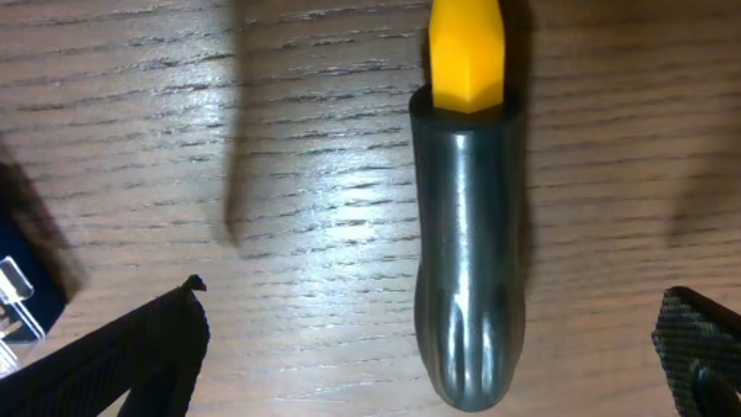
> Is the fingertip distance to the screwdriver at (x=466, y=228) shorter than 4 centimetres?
Yes
